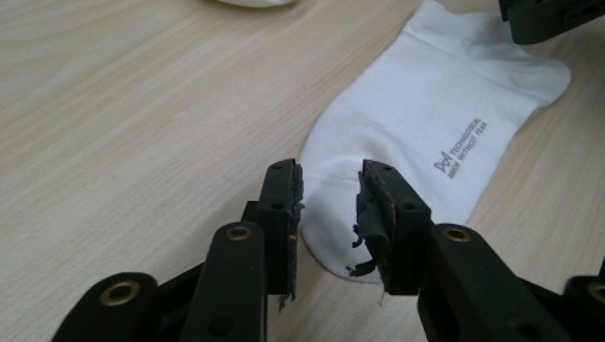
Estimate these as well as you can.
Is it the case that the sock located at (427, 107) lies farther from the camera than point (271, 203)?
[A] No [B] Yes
[B] Yes
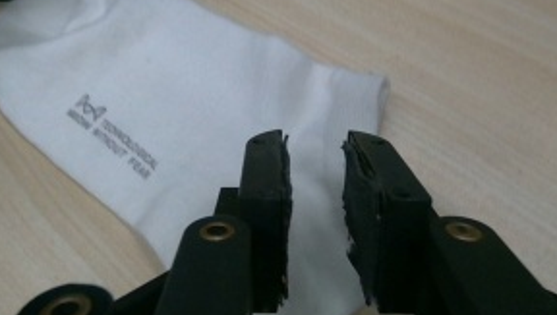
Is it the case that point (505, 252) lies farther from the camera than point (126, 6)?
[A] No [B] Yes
[A] No
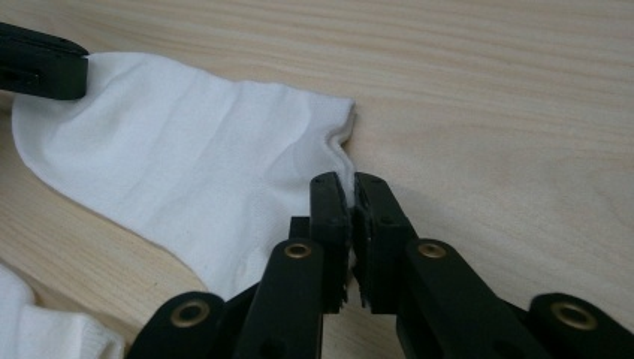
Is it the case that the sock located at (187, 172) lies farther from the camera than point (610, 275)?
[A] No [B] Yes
[B] Yes
